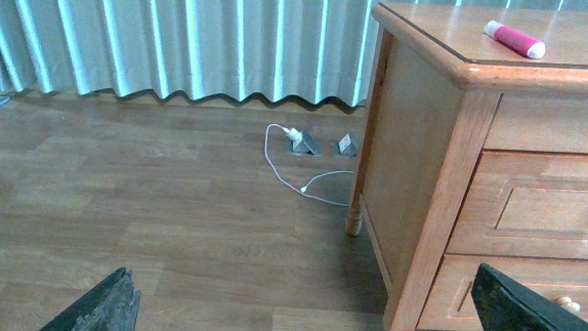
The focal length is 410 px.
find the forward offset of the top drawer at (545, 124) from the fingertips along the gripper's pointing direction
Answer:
Roughly 0.331 metres.
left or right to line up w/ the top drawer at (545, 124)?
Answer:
That's right.
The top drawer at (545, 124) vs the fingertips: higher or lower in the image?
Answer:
The top drawer at (545, 124) is higher in the image.
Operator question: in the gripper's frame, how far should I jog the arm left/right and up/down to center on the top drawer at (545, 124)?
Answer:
The gripper should go 0.291 metres to the right and 0.075 metres down.
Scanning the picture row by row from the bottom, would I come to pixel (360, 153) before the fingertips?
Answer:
No.
